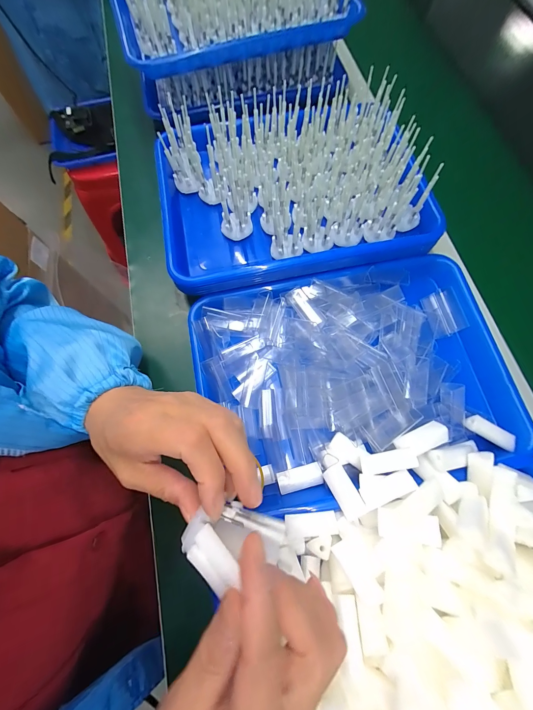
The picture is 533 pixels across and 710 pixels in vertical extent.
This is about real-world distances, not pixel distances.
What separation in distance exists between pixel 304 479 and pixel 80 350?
0.23 meters

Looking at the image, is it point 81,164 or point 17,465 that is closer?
point 17,465

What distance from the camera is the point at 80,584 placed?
0.626ft

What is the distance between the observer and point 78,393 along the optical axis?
21.6 cm

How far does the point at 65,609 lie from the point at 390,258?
426 millimetres

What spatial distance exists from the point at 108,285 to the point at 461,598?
102.4 centimetres

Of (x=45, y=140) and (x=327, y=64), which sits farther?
(x=45, y=140)

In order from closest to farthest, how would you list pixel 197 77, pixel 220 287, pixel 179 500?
pixel 179 500 → pixel 220 287 → pixel 197 77

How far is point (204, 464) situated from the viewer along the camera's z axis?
0.15 meters

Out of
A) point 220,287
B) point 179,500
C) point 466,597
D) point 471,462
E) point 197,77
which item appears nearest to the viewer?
point 179,500

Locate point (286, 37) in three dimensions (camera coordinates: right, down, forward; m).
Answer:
(0.027, -0.427, 0.377)

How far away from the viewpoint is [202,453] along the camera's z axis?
153 mm

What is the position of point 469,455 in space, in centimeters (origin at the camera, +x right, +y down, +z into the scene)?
(18.5, 9.2, 25.7)

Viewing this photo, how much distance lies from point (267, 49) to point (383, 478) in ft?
1.82

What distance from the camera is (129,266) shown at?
0.38m

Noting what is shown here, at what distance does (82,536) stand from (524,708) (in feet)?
1.01

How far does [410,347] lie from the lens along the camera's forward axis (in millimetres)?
313

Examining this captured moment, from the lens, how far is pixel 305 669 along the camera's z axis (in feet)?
0.43

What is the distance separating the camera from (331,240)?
0.35 m

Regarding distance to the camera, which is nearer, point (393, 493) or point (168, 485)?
point (168, 485)

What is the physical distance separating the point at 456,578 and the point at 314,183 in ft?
1.41

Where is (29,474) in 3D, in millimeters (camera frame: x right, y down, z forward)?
(-151, 77, 180)

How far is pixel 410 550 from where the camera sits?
0.23 metres
